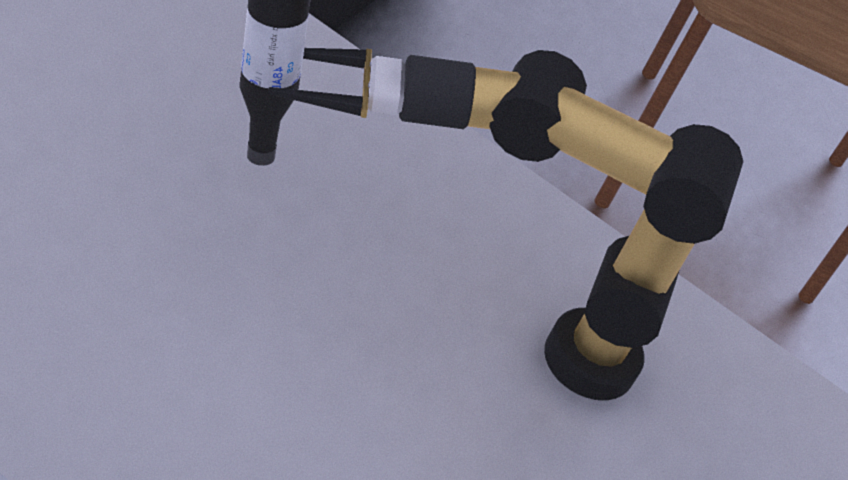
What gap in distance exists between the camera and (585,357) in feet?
6.13

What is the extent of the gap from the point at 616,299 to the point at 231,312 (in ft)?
1.27

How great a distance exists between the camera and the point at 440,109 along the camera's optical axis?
178.0 cm

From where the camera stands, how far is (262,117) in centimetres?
180.7

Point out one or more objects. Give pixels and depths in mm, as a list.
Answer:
- bottle (271,68): 1754 mm

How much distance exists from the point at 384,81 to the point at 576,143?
202 millimetres

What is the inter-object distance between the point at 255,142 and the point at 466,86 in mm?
232

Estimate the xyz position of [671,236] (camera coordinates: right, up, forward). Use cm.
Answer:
(23.7, 0.3, 170.7)

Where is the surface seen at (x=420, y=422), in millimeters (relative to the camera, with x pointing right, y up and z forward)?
(-4, -183, 1789)

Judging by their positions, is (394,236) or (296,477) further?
(394,236)

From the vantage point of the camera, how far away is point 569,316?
190.1 cm

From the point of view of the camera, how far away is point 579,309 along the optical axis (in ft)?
6.27

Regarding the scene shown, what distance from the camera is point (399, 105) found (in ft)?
5.83

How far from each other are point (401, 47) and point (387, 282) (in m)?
1.28

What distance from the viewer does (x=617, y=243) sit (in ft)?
6.03

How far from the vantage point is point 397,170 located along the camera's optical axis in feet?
6.62

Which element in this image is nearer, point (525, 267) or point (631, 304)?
point (631, 304)

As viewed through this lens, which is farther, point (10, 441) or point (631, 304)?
point (631, 304)
